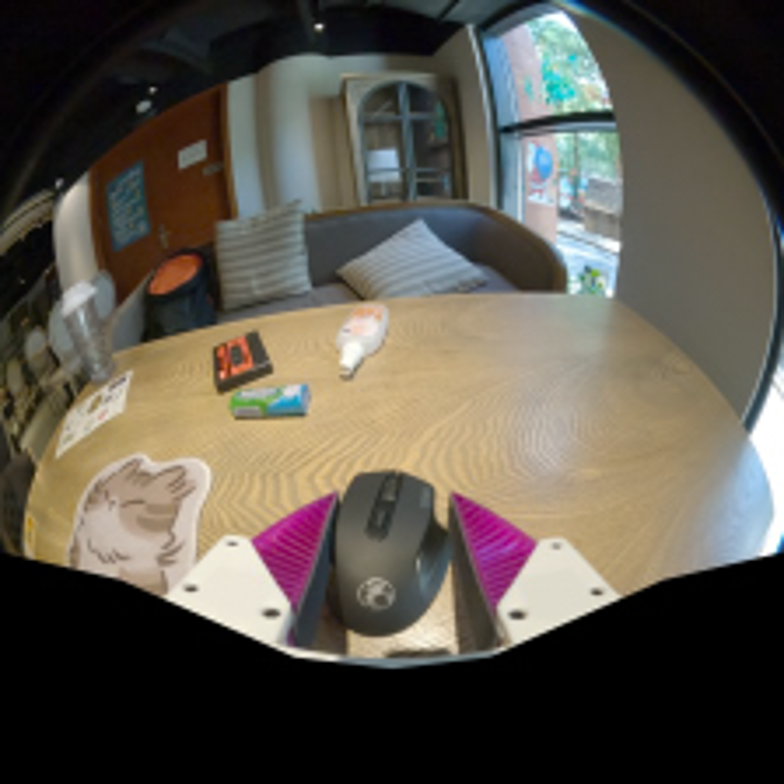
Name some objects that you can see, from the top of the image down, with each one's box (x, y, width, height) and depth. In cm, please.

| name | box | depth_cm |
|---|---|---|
| striped pillow | [217, 203, 95, 109] | 113.1 |
| gray sofa | [112, 203, 455, 147] | 108.8 |
| striped pillow | [336, 220, 150, 81] | 110.3 |
| black backpack | [144, 248, 73, 95] | 96.8 |
| white plastic bottle | [336, 301, 52, 77] | 38.5 |
| black red cassette tape | [214, 332, 59, 60] | 37.5 |
| green blue packet | [231, 385, 81, 35] | 29.3 |

